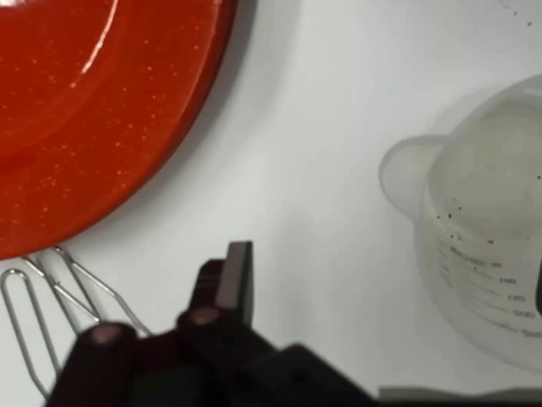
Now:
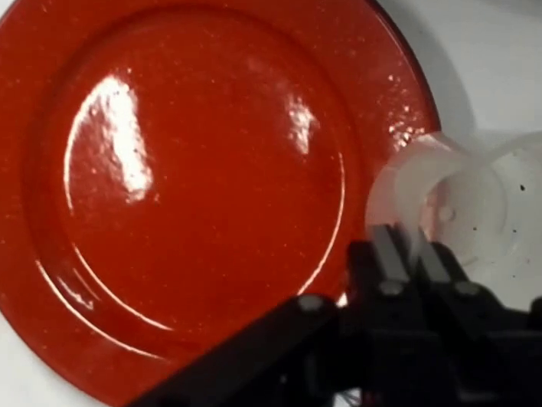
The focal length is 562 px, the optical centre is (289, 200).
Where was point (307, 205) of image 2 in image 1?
[67, 19]
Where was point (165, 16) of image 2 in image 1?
out of view
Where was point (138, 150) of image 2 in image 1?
out of view
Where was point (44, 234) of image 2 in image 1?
out of view
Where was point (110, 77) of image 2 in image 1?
out of view
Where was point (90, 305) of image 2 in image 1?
out of view
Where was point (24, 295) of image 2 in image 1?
out of view
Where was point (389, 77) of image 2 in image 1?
out of view
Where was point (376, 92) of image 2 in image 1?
out of view
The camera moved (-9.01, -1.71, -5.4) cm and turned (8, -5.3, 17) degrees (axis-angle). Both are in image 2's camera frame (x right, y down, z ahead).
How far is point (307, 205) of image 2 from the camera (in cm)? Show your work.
Match in image 1: (67, 19)
Lens distortion: small
Without the rotation = (67, 19) rotated by (-8, 5.3, -17) degrees = (100, 166)
Parallax in x = 100 - 307 = -207 px
Pixels from centre = 100 - 289 = -189 px
Depth = (focal length × move right - pixels from centre × move ahead) / parallax = (562 × (-9.01) - (-189) × (-5.4)) / (-207) = (-5063.62 - 1020.6) / (-207) = -6084.22 / (-207) = 29.4 cm
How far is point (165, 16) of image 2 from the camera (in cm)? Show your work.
Match in image 1: out of view, so can't triangulate
Depth by eye ≈ 28.8 cm
